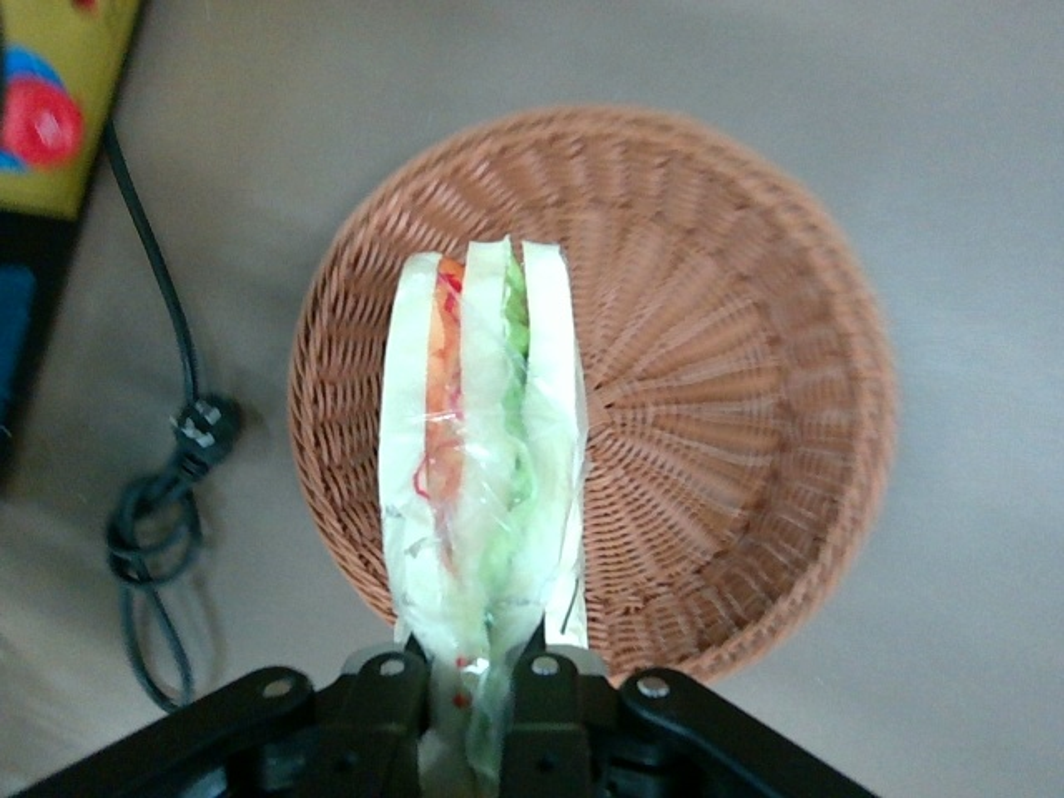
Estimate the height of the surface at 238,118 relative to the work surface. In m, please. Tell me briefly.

It's 0.000 meters up.

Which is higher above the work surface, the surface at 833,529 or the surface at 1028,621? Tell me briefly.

It's the surface at 833,529.

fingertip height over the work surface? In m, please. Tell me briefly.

I'd estimate 0.210 meters.

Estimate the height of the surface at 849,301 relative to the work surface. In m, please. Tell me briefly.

Its height is 0.056 meters.

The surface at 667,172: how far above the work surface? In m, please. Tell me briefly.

Its height is 0.040 meters.

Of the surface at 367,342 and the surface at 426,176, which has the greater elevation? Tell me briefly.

The surface at 426,176 is higher.

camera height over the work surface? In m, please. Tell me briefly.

The camera is at 0.359 meters.

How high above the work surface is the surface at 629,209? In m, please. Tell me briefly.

Its height is 0.015 meters.

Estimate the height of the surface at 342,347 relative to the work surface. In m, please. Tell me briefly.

It's 0.039 meters up.

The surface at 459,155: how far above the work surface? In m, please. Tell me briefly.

Its height is 0.052 meters.

